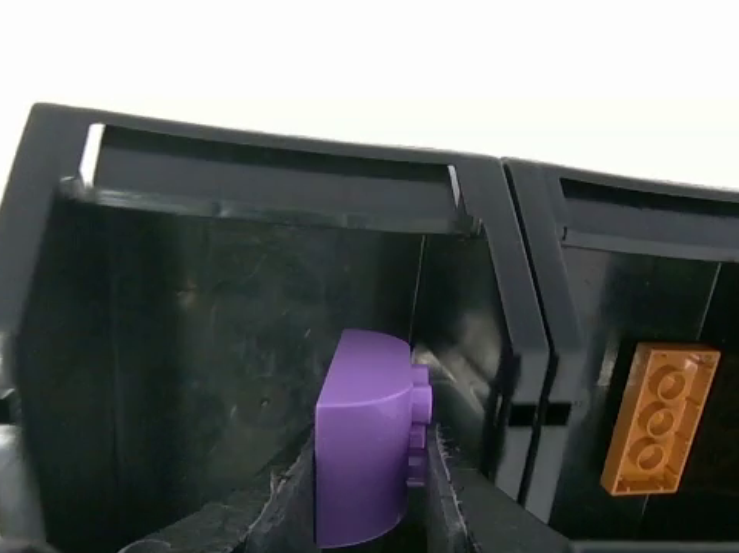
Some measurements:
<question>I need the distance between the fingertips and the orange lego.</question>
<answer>The orange lego is 14.6 cm away.</answer>
